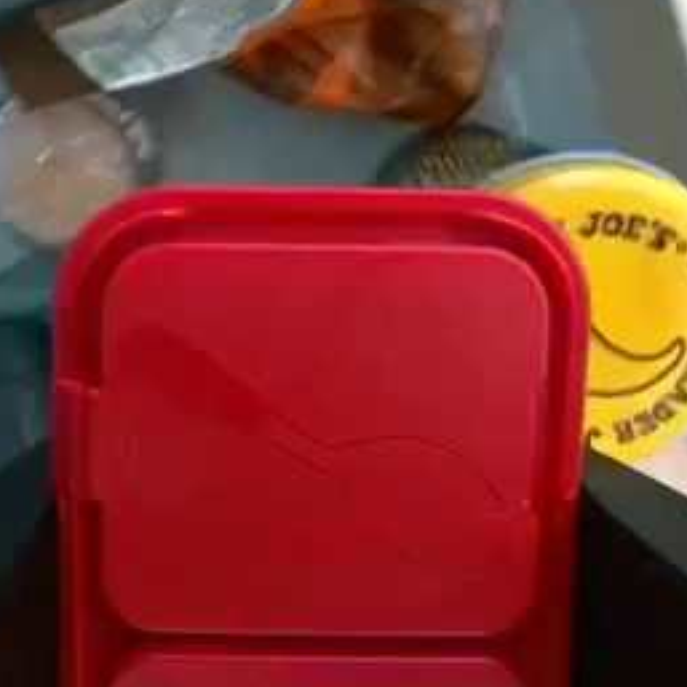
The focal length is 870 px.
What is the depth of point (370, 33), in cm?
19.0
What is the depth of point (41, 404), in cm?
16.5
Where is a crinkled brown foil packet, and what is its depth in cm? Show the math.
Location: (343, 12)
Endpoints: (42, 5), (504, 27)
Size in the image = sqrt((504 - 42)^2 + (27 - 5)^2) = 463 px
True size ≈ 10.4 cm
Depth = focal length * true size / size in the image = 870 * 10.4 / 463 = 19.5 cm
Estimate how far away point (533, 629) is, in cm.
7.6
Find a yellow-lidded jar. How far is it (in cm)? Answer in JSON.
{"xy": [658, 249], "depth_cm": 12.5}
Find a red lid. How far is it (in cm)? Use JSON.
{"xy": [319, 340], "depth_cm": 7.4}
